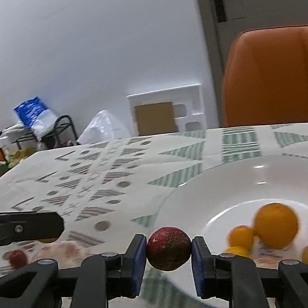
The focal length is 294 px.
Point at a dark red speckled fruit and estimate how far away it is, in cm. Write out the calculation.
Position in the image: (168, 248)
Endpoints: (168, 227), (168, 271)
Apparent span = 271 - 227 = 44 px
Actual span ≈ 2.1 cm
Distance from the camera = focal length * actual span / apparent span = 294 * 2.1 / 44 = 14.0 cm
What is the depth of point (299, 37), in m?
0.666
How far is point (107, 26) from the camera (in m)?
1.603
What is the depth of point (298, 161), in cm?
30.2
